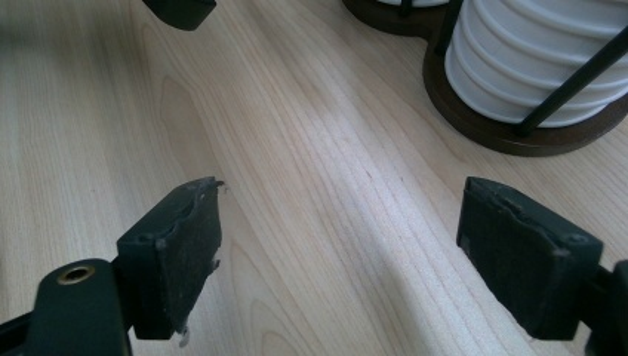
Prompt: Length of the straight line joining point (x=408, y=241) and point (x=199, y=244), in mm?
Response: About 109 millimetres

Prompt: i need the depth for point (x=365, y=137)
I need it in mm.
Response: About 184 millimetres

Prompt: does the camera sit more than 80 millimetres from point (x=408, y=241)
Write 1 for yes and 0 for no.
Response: 1

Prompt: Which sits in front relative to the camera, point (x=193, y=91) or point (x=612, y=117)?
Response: Point (x=612, y=117)

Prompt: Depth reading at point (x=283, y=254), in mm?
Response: About 162 millimetres

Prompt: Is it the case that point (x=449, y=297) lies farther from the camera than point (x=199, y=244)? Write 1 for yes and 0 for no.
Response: 1

